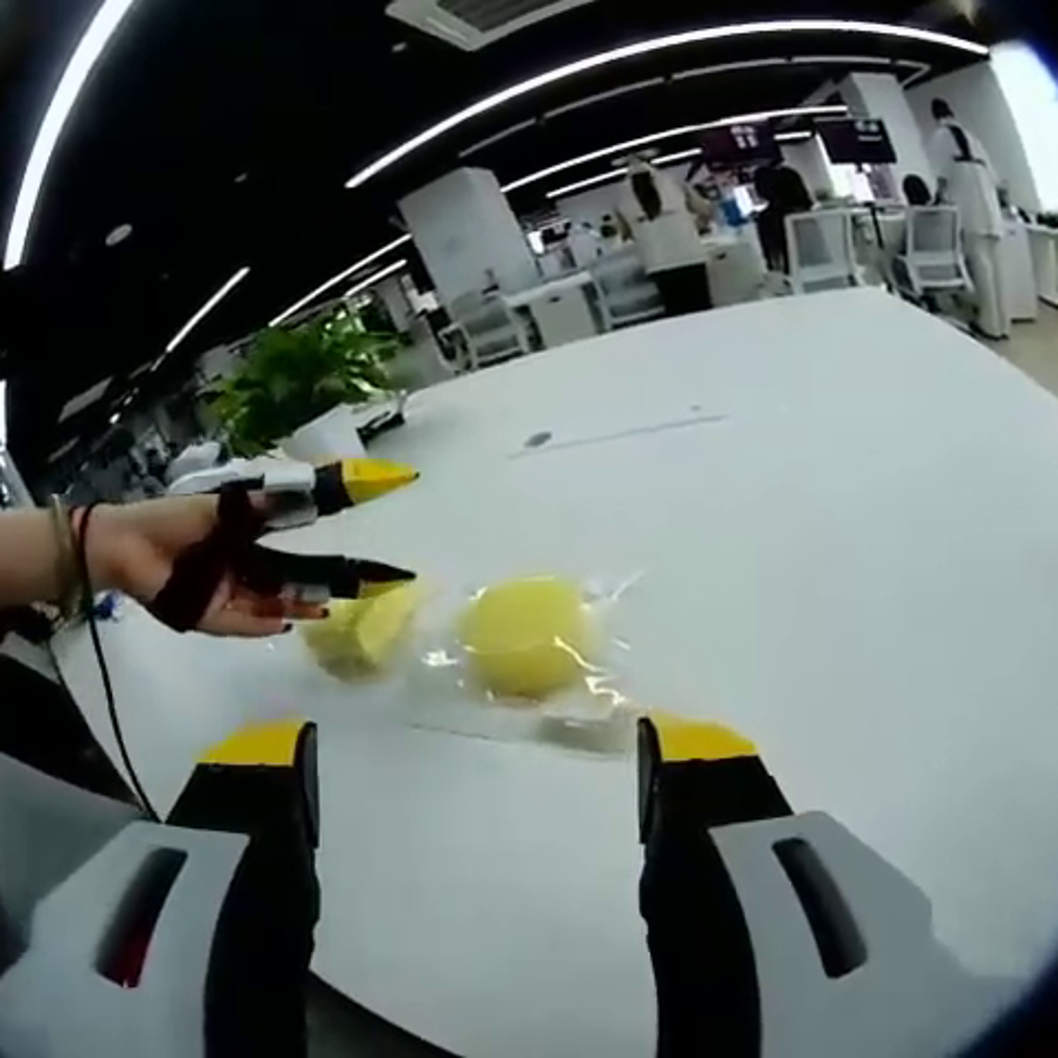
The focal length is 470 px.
Prompt: If the picture were gradually cropped from its left side, which of the potted plant or the rounded yellow sample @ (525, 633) would survive longer?
Response: the rounded yellow sample

Prompt: Suppose a sound pulse were emitted from the camera. Which would it hit later, the potted plant or the rounded yellow sample?
Response: the potted plant

Prompt: After turning the picture upside down, would the rounded yellow sample end up nearer the top edge than the potted plant?
Response: yes

Prompt: With only the camera's flash as light, would the potted plant receive less flash light than the rounded yellow sample?
Response: yes

Prompt: Reading the photo left to right like a line of English text, do you come to the potted plant before or after the photo's centre?
Response: before

